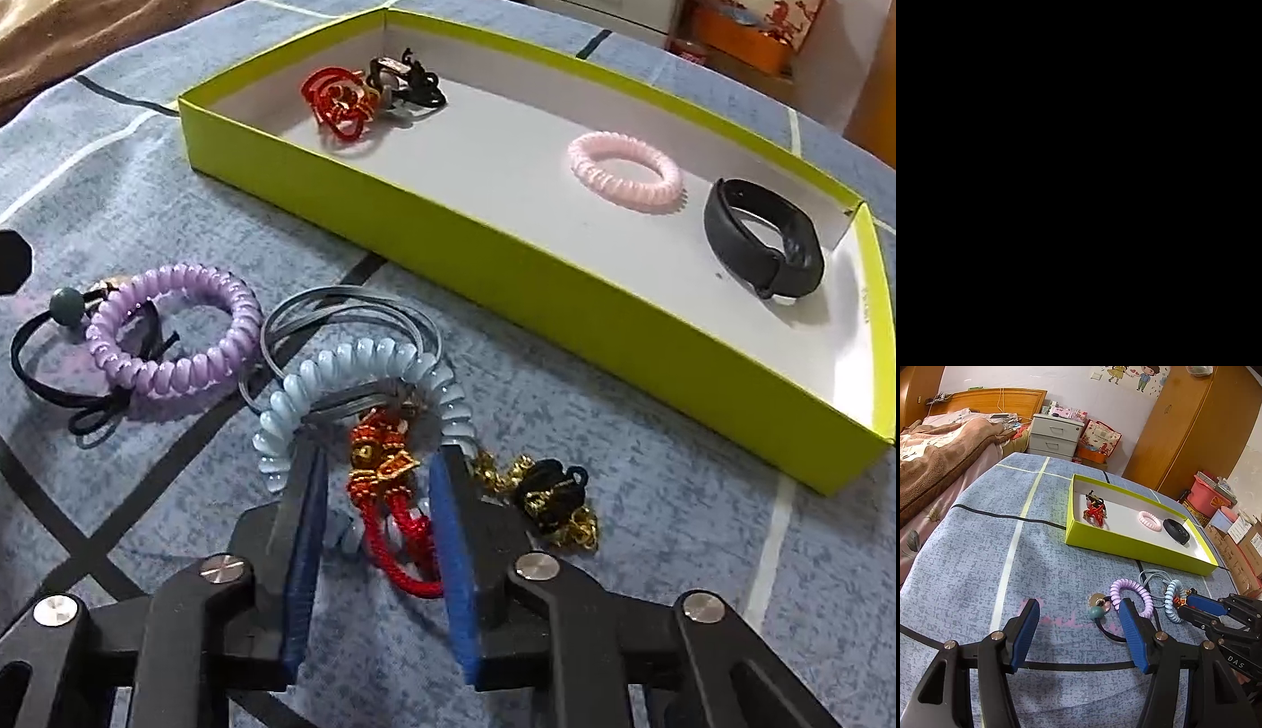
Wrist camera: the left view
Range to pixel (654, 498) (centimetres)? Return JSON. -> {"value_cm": 14.2}
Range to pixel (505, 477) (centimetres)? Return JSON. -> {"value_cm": 13.6}
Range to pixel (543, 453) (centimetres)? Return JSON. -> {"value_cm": 14.8}
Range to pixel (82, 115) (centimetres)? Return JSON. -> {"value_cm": 22.6}
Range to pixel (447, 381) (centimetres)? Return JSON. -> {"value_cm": 13.7}
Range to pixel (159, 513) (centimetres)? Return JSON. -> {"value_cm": 12.0}
